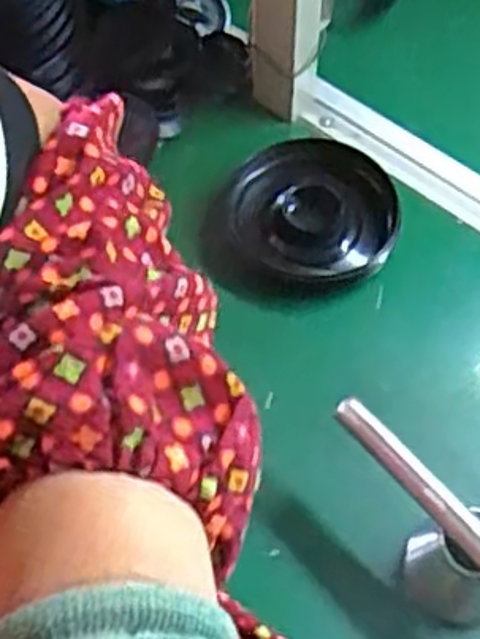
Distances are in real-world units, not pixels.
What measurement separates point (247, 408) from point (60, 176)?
0.109 metres

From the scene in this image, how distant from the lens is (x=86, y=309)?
0.304 meters

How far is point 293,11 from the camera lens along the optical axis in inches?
25.21

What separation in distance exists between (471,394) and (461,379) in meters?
0.011

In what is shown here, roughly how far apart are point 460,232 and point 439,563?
24.4 cm

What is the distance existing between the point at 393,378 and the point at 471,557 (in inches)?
5.51

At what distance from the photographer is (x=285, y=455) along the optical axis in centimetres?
58.6

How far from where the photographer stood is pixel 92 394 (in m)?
0.274

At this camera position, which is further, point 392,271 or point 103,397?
point 392,271

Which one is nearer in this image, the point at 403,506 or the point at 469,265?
the point at 403,506

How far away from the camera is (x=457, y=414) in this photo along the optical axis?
61.2 centimetres

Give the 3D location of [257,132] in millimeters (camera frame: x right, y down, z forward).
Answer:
(13, -144, 725)

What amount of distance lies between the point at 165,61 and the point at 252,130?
94mm

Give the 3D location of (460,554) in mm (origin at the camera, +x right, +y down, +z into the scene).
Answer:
(116, 123, 511)

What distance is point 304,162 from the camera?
69.4cm

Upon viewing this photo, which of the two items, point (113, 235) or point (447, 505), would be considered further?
point (447, 505)

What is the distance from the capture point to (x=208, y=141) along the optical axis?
71.5 cm

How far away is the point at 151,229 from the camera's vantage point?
1.144 feet

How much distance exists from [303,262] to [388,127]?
0.145 m

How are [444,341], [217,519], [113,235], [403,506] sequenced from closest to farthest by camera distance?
[217,519] < [113,235] < [403,506] < [444,341]

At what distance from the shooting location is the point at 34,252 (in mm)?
323

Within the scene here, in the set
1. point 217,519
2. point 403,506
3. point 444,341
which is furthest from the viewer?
point 444,341

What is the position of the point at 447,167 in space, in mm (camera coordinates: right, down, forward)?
(157, -114, 702)
